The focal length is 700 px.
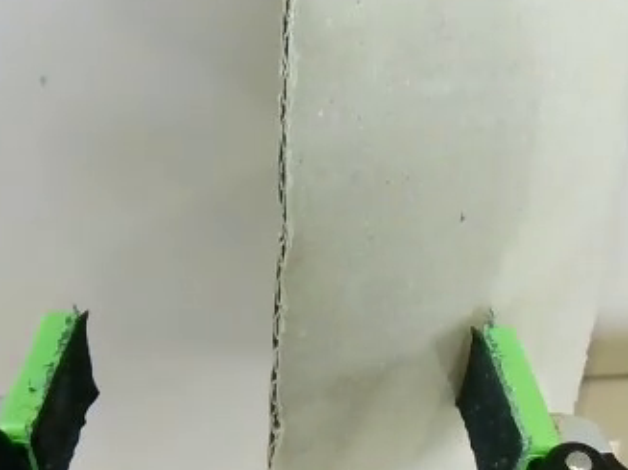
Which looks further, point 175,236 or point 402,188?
point 175,236

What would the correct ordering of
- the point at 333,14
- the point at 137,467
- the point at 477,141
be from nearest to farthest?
the point at 333,14 → the point at 477,141 → the point at 137,467

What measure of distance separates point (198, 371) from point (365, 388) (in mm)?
190

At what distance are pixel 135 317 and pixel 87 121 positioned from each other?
9.2cm

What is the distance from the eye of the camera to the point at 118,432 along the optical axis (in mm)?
332

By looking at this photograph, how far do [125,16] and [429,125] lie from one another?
179 mm

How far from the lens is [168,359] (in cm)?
31.8

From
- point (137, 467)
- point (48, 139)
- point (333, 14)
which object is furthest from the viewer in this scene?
point (137, 467)

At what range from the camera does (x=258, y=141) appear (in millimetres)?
284

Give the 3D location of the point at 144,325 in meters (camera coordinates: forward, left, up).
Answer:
(0.311, 0.077, -0.042)

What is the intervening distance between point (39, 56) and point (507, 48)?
8.18 inches

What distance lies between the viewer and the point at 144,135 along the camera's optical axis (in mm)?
282

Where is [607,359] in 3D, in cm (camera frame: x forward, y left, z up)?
(32.5, -14.7, -6.4)

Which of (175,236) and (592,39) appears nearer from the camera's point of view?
(592,39)

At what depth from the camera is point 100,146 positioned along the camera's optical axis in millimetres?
283

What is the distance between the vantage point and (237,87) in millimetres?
277

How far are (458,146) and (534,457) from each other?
0.061 metres

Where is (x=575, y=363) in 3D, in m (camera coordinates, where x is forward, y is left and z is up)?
(0.177, -0.071, -0.035)

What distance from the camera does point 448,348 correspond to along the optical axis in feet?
0.490

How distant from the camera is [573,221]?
15.9cm

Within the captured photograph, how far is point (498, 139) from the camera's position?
0.140m

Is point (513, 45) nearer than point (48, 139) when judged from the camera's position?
Yes

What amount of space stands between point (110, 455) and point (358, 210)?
264mm
